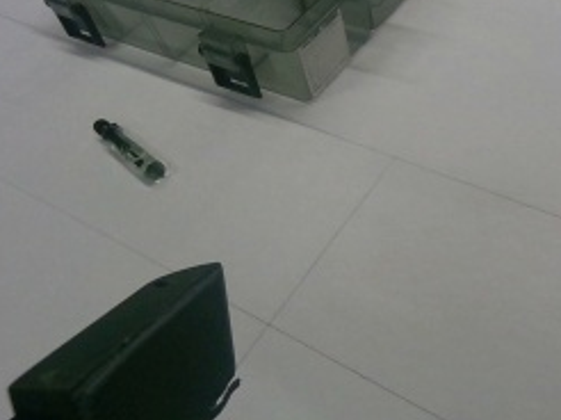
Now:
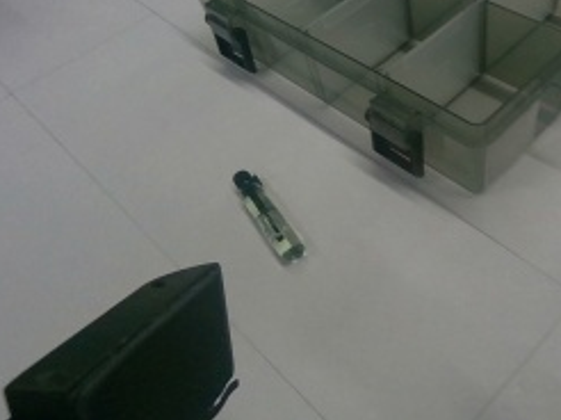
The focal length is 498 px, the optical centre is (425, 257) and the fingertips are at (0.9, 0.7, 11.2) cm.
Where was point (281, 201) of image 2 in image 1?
[141, 139]
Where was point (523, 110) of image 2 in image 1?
[325, 21]
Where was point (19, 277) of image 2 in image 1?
out of view
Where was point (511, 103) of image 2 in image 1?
[311, 13]
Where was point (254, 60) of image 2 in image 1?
[102, 37]
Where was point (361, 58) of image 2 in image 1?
[186, 1]
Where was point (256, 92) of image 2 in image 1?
[108, 63]
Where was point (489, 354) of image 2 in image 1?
[327, 210]
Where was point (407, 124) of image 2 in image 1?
[231, 48]
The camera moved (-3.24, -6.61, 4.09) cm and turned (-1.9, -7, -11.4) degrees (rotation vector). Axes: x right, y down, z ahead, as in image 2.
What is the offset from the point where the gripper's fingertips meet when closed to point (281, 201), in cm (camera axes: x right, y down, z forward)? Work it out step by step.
In image 1: (141, 139)
Lens distortion: small
With the camera's turn undone = (141, 139) rotated by (1.9, 7, 11.4) degrees = (243, 83)
Disparity in y = 83 - 201 = -118 px
Pixels from centre = 83 - 257 = -174 px
Depth = (focal length · move down - pixels from centre · move ahead) / disparity = (498 · (-6.61) - (-174) · 4.09) / (-118) = (-3291.78 - (-711.66)) / (-118) = -2580.12 / (-118) = 21.9 cm
Right of the camera = (x - centre x) · depth / focal length = (281 - 425) · 21.9 / 498 = -6.3 cm
Down from the camera = (y - centre y) · depth / focal length = (201 - 257) · 21.9 / 498 = -2.5 cm
Offset = (right, down, depth) - fingertips = (-6.3, -2.5, 21.9) - (0.9, 0.7, 11.2) = (-7.2, -3.2, 10.7) cm
Is that point where the fingertips would close? no
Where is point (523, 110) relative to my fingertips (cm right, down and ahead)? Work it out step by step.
In image 1: (325, 21)
Lens distortion: small
With the camera's turn undone = (325, 21) rotated by (1.9, 7, 11.4) degrees = (436, -6)
Disparity in y = -6 - 110 = -116 px
Pixels from centre = -6 - 257 = -263 px
Depth = (focal length · move down - pixels from centre · move ahead) / disparity = (498 · (-6.61) - (-263) · 4.09) / (-116) = (-3291.78 - (-1075.67)) / (-116) = -2216.11 / (-116) = 19.1 cm
Right of the camera = (x - centre x) · depth / focal length = (523 - 425) · 19.1 / 498 = 3.8 cm
Down from the camera = (y - centre y) · depth / focal length = (110 - 257) · 19.1 / 498 = -5.6 cm
Offset = (right, down, depth) - fingertips = (3.8, -5.6, 19.1) - (0.9, 0.7, 11.2) = (2.9, -6.3, 7.9) cm
Is that point where the fingertips would close? no
